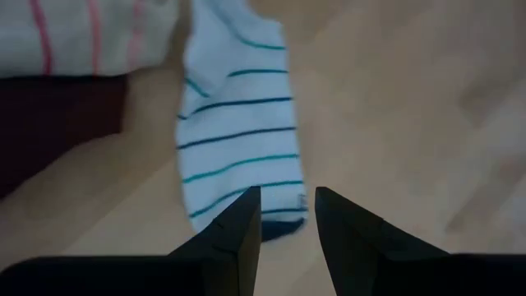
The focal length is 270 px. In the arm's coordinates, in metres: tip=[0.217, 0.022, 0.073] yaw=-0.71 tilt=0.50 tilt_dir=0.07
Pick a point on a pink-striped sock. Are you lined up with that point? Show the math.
Pink-striped sock: at (83, 37)
Going straight down, the gripper lands at: (246, 180)
Gap right in the image ≈ -0.084 m
Gap up in the image ≈ 0.075 m
Image right, in the arm's axes = (cos(yaw), sin(yaw)) = (cos(-0.71), sin(-0.71)) = (0.758, -0.652)
Image up, in the arm's axes = (-sin(yaw), cos(yaw)) = (0.652, 0.758)
Move = gap right × image right + gap up × image up = -0.084 × (0.758, -0.652) + 0.075 × (0.652, 0.758) = (-0.015, 0.112) m
Goal = tip + move = (0.217, 0.022) + (-0.015, 0.112) = (0.202, 0.134) m
Distance to move = √((-0.015)² + 0.112²) = 0.113 m
Lined up (within 0.02 m)? 0.113 ≥ 0.02, so no
